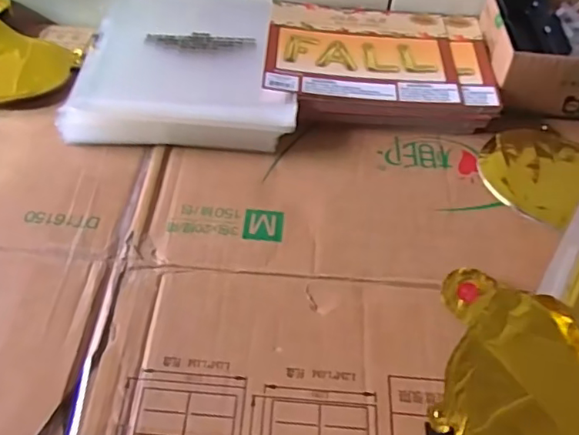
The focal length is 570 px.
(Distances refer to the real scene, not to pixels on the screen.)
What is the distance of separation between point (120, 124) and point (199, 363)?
23.7 centimetres

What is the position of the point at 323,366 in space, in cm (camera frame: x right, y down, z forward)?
(2.4, 10.7, 41.1)

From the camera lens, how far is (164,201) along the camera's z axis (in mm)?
506

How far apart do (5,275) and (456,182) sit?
0.40m

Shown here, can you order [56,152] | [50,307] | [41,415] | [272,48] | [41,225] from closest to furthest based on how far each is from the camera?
[41,415] < [50,307] < [41,225] < [56,152] < [272,48]

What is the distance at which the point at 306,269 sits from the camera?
46.0cm

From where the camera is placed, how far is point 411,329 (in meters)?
0.43

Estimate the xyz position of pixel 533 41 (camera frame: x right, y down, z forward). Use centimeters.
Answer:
(25.9, -18.7, 60.9)

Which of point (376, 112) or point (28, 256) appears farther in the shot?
point (376, 112)

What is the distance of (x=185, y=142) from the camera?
0.54 meters

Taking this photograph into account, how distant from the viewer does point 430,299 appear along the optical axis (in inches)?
17.52

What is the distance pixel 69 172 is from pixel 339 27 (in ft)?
1.10

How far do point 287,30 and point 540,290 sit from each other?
37.3cm

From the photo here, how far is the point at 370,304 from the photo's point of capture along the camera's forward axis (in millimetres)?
442

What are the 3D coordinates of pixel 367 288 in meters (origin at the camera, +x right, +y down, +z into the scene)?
(0.061, 0.056, 0.451)

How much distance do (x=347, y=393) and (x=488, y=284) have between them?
13.9 centimetres

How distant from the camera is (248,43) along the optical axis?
629 mm

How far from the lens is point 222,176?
52.4 centimetres

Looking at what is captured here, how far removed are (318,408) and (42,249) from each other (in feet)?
0.85

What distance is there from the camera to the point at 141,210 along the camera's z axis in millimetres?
498

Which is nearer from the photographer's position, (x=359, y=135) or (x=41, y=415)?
(x=41, y=415)

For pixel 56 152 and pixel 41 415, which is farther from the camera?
pixel 56 152

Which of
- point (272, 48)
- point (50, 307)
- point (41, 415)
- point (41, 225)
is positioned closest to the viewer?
point (41, 415)
